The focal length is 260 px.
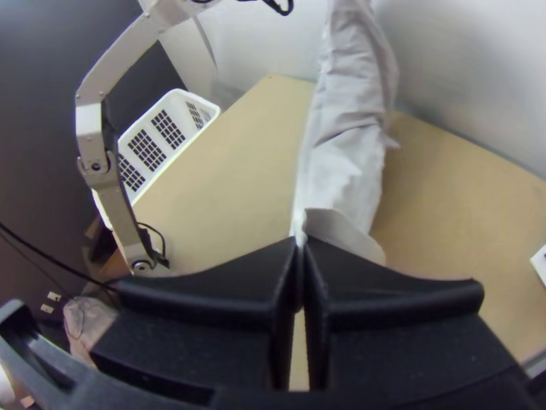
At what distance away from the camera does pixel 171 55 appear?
1331 millimetres

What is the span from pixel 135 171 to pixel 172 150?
0.205 m

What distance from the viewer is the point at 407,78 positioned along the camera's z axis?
0.516 m

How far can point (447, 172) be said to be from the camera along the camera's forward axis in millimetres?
466

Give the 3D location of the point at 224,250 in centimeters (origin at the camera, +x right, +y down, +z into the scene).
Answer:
(-10.5, 10.0, 55.3)

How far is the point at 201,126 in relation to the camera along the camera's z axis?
1.083 meters

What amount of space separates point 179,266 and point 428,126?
686 mm

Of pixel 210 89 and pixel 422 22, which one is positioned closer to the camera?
pixel 422 22

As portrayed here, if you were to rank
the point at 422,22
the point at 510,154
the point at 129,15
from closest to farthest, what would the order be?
the point at 422,22 → the point at 510,154 → the point at 129,15

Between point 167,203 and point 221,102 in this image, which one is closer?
point 167,203

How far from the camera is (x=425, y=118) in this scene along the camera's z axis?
575 millimetres

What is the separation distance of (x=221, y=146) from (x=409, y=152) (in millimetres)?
500

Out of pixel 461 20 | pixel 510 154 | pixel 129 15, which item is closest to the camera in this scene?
pixel 461 20

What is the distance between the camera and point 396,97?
588mm

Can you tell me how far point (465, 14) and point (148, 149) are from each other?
121.0 cm

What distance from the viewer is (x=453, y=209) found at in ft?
1.399

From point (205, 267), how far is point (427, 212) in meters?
0.473

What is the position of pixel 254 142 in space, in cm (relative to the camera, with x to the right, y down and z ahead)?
(-5.1, -16.7, 68.6)

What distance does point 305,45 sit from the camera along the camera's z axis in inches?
25.19

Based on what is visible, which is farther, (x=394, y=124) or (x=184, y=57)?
(x=184, y=57)

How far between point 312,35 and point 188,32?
28.73 inches

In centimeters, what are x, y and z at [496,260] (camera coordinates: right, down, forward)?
(40.9, 12.2, 34.7)

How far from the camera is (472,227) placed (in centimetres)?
39.6
